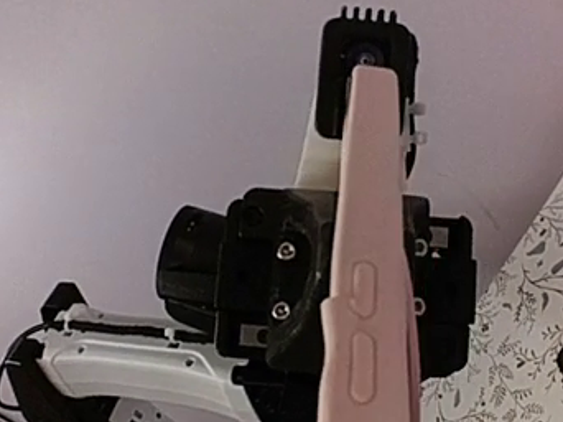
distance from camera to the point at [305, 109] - 27.5 inches
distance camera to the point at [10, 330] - 28.1 inches
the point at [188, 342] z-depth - 14.3 inches
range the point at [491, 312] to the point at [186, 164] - 16.5 inches
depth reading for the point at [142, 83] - 26.6 inches
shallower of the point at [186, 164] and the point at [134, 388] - The point at [134, 388]
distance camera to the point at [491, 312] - 25.4 inches
